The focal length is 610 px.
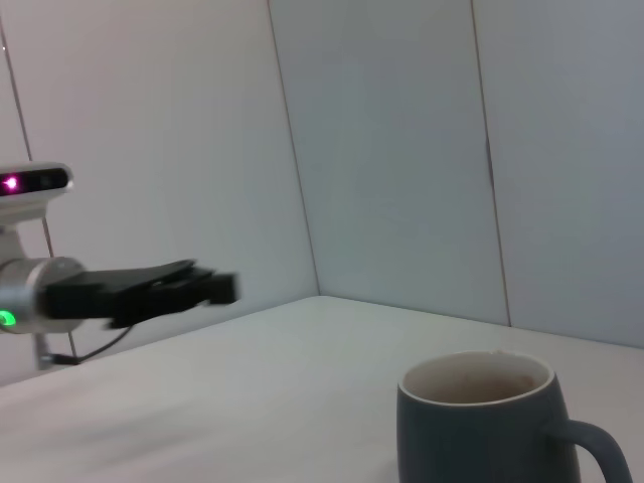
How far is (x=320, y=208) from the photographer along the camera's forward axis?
38.47 inches

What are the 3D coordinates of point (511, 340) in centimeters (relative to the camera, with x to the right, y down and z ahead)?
(19.5, 10.4, 65.4)

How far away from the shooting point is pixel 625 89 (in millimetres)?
529

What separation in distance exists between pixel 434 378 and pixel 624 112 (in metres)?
0.329

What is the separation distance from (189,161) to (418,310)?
1.323 ft

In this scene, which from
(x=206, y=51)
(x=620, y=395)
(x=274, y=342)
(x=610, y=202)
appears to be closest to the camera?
(x=620, y=395)

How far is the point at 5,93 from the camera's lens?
784 mm

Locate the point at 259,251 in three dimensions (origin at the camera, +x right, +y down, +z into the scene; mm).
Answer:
(-113, 13, 985)

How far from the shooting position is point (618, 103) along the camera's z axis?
53.7cm

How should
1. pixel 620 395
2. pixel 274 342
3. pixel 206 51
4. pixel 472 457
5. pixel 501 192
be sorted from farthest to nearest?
pixel 206 51, pixel 274 342, pixel 501 192, pixel 620 395, pixel 472 457

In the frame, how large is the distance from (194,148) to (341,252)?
273 millimetres

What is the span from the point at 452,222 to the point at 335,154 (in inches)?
9.71

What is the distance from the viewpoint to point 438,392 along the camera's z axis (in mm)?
351

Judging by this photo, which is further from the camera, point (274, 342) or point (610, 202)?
point (274, 342)

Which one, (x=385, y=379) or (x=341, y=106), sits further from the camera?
(x=341, y=106)

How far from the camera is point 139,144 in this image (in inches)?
34.46

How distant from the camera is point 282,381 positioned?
2.057 feet

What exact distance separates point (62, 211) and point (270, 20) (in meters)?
0.436

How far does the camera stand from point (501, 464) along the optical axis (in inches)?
11.42

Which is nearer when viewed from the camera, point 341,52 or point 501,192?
point 501,192

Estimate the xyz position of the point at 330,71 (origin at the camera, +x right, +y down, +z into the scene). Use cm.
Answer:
(0.2, -24.5, 87.4)

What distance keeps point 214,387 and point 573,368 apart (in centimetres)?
35.2

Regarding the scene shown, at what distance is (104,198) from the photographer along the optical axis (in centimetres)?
85.3
